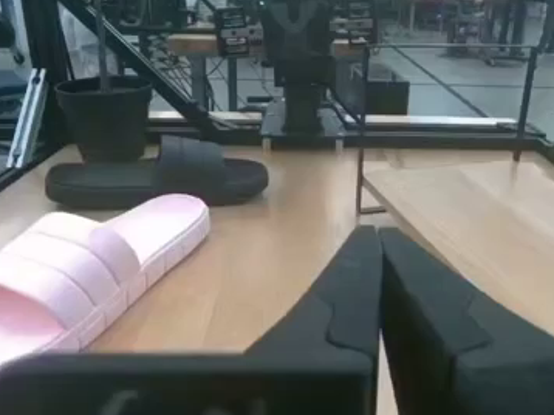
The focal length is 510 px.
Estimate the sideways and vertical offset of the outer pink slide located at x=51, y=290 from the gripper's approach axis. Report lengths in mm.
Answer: It's 193 mm left and 129 mm down.
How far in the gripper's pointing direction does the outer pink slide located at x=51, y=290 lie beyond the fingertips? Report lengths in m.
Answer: That'd be 0.179 m.
